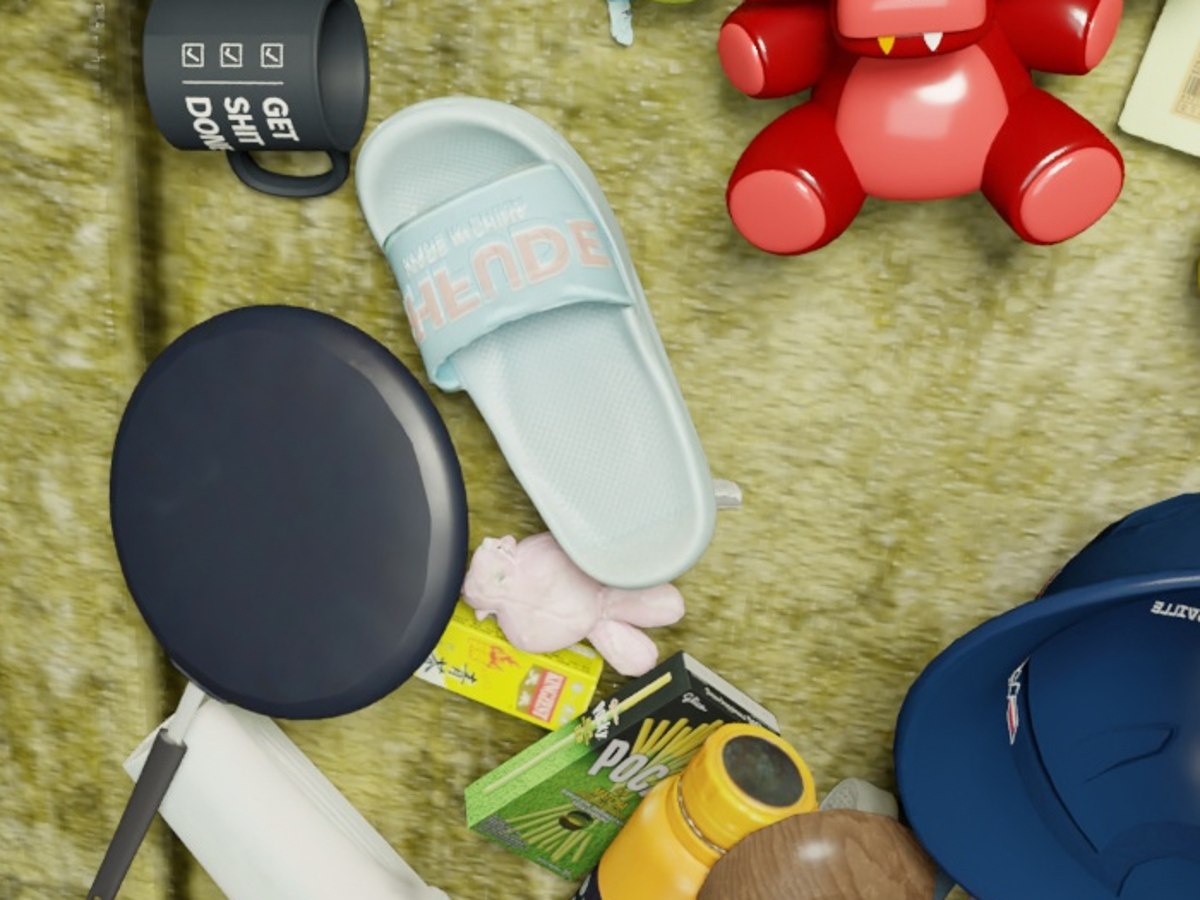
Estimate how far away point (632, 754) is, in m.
0.802
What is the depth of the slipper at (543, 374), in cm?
70.2
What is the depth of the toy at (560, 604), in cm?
78.8
